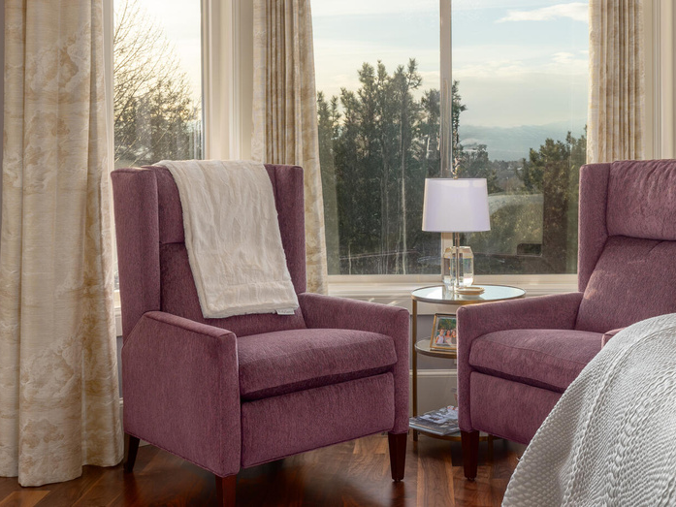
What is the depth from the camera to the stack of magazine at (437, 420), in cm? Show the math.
Opposite edges: (409, 424), (458, 419)
True span across the view ≈ 19.6 cm
Span in pixels = sqrt((458 - 409)^2 + (424 - 419)^2) = 49 px
Focal length ≈ 800 px
Distance = focal length * true span / span in pixels = 800 * 19.6 / 49 = 320.0 cm
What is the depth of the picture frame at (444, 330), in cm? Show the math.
Opposite edges: (442, 313), (442, 351)
True span across the view ≈ 15.3 cm
Span in pixels = 351 - 313 = 38 px
Distance = focal length * true span / span in pixels = 800 * 15.3 / 38 = 322.1 cm
